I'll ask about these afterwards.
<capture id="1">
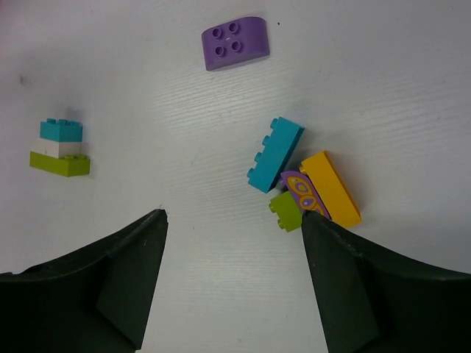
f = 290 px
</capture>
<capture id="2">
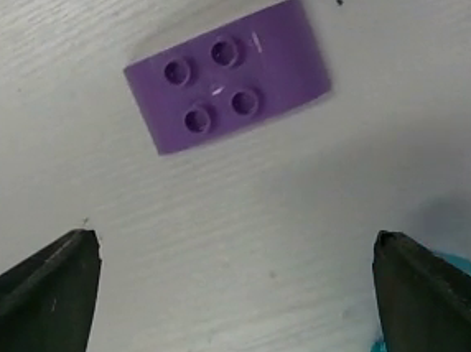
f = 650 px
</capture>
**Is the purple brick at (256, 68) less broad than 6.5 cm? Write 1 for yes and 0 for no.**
1

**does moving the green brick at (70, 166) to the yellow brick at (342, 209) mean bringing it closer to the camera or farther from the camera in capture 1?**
Closer.

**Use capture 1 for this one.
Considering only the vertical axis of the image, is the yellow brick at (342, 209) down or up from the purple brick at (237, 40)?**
Down.

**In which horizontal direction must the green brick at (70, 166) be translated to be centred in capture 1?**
Right.

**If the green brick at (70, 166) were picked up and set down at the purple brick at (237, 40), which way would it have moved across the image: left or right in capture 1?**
Right.

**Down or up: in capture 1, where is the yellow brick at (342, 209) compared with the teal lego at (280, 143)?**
Down.

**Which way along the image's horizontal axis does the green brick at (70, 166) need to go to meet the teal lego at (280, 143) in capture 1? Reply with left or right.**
Right.

